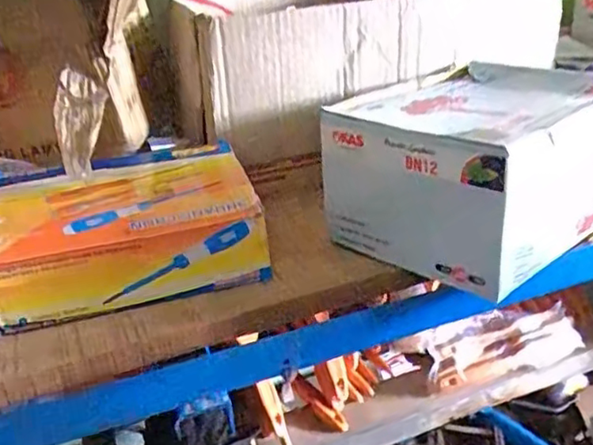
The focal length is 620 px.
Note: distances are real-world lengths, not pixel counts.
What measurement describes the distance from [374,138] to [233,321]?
151 mm

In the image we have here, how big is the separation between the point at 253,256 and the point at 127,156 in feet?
0.485

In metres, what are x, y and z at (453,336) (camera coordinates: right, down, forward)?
(0.171, 0.125, 0.681)

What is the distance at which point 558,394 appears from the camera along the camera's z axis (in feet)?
3.217

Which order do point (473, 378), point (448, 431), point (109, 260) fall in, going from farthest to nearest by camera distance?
point (448, 431) > point (473, 378) > point (109, 260)

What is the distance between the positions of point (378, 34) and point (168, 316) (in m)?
0.302

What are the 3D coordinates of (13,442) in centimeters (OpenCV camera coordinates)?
(-15.2, 11.8, 33.7)

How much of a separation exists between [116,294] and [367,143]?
192 millimetres

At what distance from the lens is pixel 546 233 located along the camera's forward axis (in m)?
0.392

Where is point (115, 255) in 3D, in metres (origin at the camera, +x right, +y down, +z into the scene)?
(-0.113, 0.020, 0.388)

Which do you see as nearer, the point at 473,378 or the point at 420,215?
the point at 420,215

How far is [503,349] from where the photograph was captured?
2.213ft

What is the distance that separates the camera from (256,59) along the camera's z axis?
0.503 m

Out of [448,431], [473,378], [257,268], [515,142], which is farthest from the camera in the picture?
[448,431]

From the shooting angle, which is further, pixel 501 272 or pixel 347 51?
pixel 347 51

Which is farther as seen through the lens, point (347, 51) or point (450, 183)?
point (347, 51)

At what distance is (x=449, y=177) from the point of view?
1.237 ft

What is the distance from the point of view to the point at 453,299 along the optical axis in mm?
399

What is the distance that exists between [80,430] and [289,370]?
0.123 metres

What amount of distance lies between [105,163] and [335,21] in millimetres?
217

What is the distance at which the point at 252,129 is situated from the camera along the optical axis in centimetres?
53.1

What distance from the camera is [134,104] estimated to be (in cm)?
50.4

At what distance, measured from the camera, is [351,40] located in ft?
1.722
